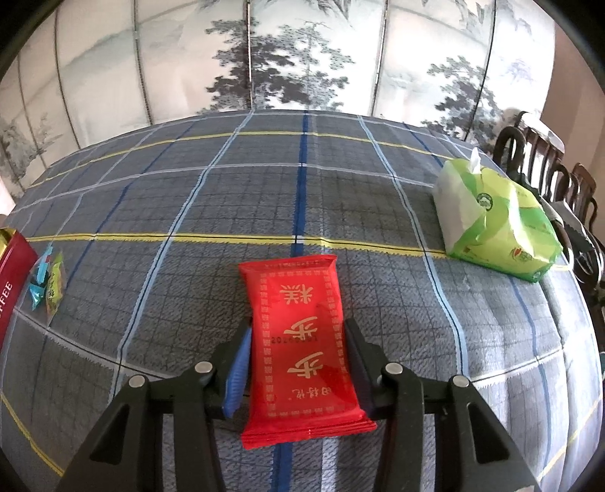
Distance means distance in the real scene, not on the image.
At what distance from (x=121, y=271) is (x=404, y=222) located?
24.1 cm

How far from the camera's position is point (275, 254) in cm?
16.0

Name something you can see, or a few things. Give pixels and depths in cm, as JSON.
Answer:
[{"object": "green tissue pack", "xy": [492, 223], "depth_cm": 13.0}, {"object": "red packet", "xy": [303, 341], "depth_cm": 10.7}]

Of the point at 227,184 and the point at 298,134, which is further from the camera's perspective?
the point at 298,134

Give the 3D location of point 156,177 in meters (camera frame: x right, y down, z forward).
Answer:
(-0.171, -0.102, 0.230)

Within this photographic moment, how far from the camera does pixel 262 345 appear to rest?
0.347 ft

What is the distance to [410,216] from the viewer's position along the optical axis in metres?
0.19

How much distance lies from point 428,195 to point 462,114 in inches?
37.92

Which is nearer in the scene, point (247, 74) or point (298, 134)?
point (298, 134)

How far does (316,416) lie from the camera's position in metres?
0.09

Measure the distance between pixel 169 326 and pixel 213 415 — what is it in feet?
0.27

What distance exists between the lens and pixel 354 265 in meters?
0.16

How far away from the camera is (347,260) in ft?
0.52

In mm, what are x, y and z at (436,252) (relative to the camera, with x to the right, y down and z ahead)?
(114, -8, 168)

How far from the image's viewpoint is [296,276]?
0.13m

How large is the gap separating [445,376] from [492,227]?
0.12m

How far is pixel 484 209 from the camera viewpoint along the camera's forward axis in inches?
5.13

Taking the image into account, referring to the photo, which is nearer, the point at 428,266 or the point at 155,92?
the point at 428,266
